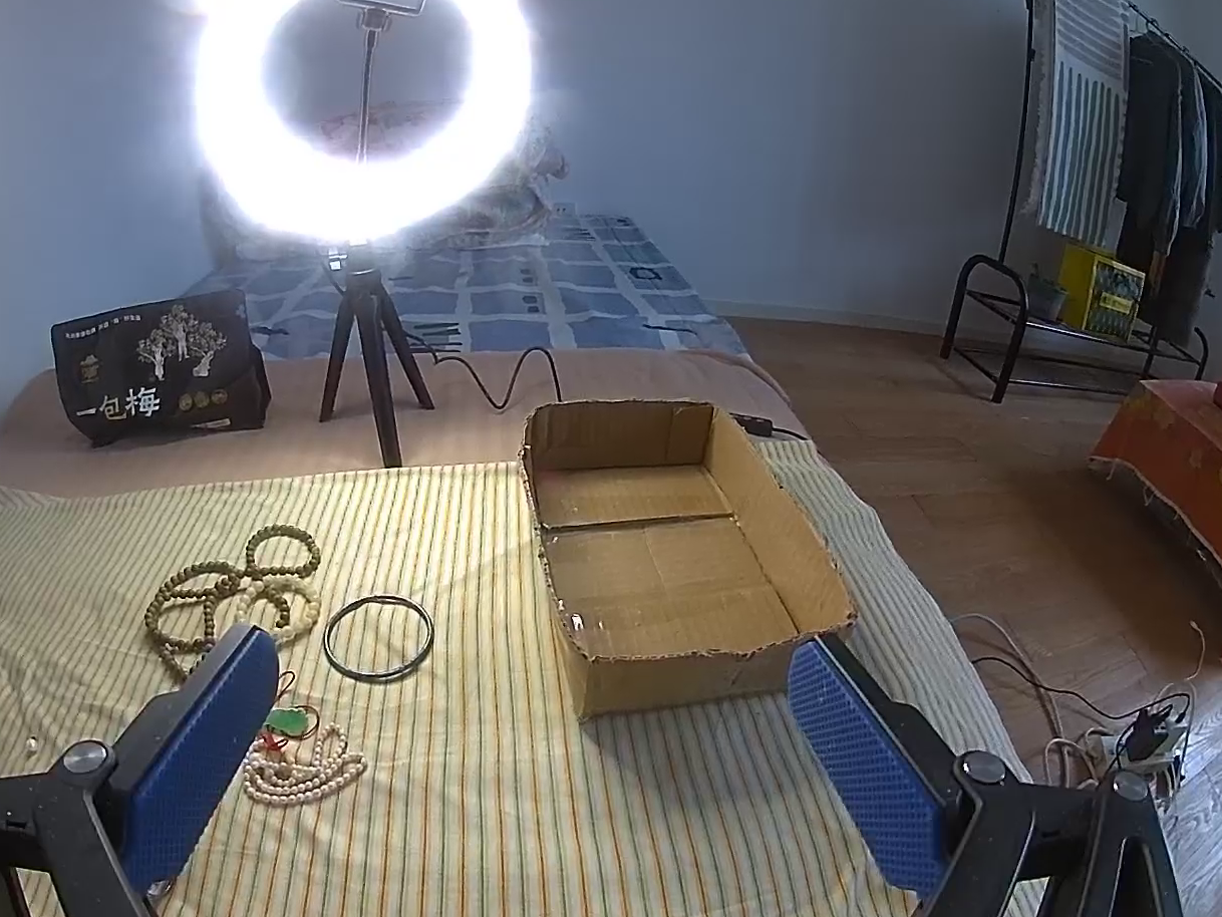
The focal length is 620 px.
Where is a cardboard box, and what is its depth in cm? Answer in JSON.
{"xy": [785, 536], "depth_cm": 40.5}
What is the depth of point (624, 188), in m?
1.710
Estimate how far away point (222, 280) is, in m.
1.150
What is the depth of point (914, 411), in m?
1.388
